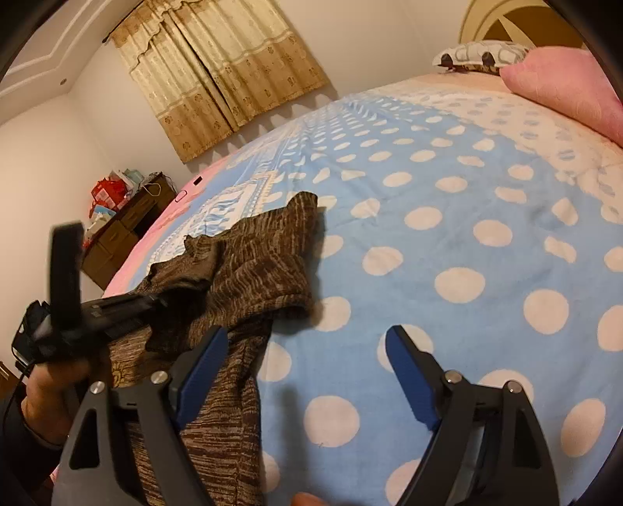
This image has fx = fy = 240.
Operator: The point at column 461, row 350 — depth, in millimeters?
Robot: 95
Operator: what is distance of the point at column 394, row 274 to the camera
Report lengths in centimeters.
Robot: 15.2
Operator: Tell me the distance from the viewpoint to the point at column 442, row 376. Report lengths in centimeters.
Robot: 6.7
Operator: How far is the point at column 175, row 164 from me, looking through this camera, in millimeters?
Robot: 2052
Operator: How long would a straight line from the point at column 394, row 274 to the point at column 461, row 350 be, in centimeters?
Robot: 7.0
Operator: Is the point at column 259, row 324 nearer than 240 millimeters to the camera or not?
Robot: Yep.
